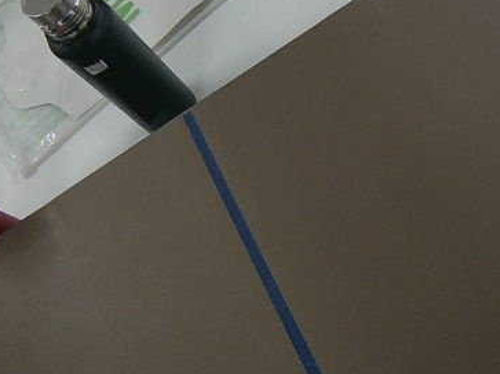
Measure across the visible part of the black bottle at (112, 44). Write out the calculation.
Real size ≈ 7.0 cm
Edges: (80, 76), (130, 27)
Apparent size = √((130 − 80)² + (76 − 27)²) = 70 px
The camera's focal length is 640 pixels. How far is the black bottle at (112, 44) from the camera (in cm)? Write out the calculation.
Depth = focal length × real size ÷ apparent size = 640 × 7.0 ÷ 70 = 64.0 cm
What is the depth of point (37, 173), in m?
0.80
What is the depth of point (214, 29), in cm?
80.4
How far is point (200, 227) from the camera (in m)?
0.57
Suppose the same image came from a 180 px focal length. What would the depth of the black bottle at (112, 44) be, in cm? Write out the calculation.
Depth = focal length × real size ÷ apparent size = 180 × 7.0 ÷ 70 = 18.0 cm
